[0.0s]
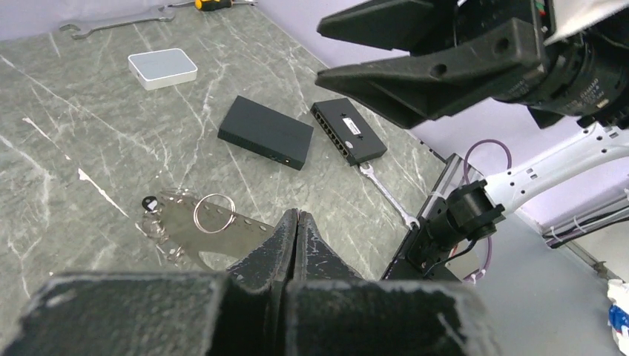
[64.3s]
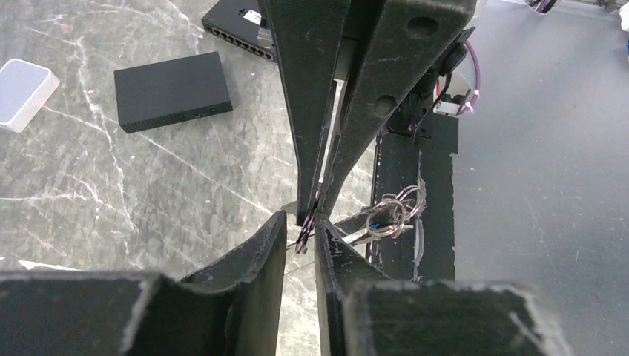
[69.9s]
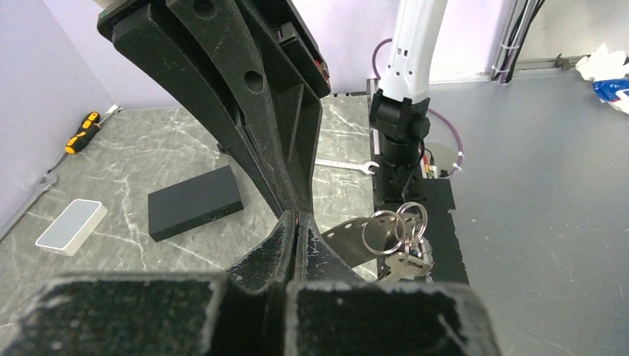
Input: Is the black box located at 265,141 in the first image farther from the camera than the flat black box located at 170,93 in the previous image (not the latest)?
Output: yes
